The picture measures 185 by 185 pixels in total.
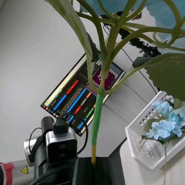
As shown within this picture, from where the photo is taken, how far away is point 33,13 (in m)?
2.14

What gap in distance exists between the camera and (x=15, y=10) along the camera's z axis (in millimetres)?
2143

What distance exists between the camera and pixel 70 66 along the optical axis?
2.25 meters

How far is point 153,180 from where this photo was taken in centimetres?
63.2

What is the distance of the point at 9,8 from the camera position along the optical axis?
2.14 meters

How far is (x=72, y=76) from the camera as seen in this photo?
6.492ft

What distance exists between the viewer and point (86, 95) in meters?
1.98

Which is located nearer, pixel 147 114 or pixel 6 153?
pixel 147 114

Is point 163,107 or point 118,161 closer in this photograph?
point 163,107

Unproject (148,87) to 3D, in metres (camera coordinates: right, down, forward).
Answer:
(0.826, -0.073, 2.254)

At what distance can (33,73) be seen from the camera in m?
2.27

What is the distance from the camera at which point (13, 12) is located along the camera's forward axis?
214.7 centimetres

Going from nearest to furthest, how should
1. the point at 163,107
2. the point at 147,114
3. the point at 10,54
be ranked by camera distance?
1. the point at 163,107
2. the point at 147,114
3. the point at 10,54

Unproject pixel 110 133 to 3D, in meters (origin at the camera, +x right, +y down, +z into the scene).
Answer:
(0.287, 0.666, 2.516)

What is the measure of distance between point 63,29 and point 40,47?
43.3 cm

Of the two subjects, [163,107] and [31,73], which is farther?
[31,73]

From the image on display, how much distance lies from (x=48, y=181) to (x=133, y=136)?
0.64 m

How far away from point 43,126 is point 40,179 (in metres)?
0.15

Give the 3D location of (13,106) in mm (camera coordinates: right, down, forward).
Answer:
(-1228, 218, 2332)

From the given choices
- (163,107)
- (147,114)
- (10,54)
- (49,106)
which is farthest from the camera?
(10,54)

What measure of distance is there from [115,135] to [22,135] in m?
1.50

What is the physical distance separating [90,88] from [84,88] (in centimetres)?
8.1

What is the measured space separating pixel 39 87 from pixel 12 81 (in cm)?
43.3
